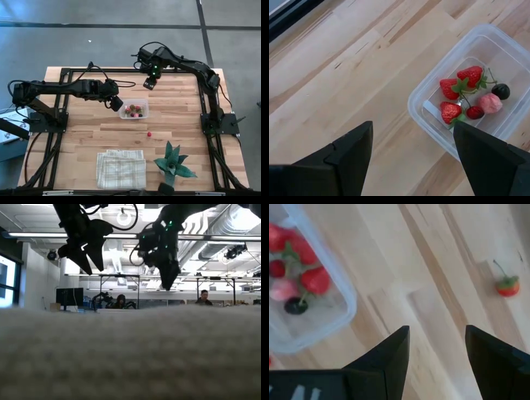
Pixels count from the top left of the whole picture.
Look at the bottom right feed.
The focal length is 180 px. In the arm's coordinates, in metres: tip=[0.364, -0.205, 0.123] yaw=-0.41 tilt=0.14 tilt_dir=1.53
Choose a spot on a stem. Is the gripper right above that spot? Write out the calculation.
Stem: at (509, 279)
Spot straight below the gripper: (435, 293)
Gap right in the picture ≈ 0.094 m
Gap up in the picture ≈ 0.020 m
Picture right, in the arm's axes = (cos(yaw), sin(yaw)) = (cos(-0.41), sin(-0.41)) = (0.917, -0.399)
Picture up, in the arm's axes = (-sin(yaw), cos(yaw)) = (0.399, 0.917)
Move = gap right × picture right + gap up × picture up = 0.094 × (0.917, -0.399) + 0.020 × (0.399, 0.917) = (0.094, -0.019) m
Goal = tip + move = (0.364, -0.205) + (0.094, -0.019) = (0.458, -0.224) m
Length of the move = √(0.094² + (-0.019)²) = 0.096 m
Lined up (within 0.02 m)? 0.096 ≥ 0.02, so no
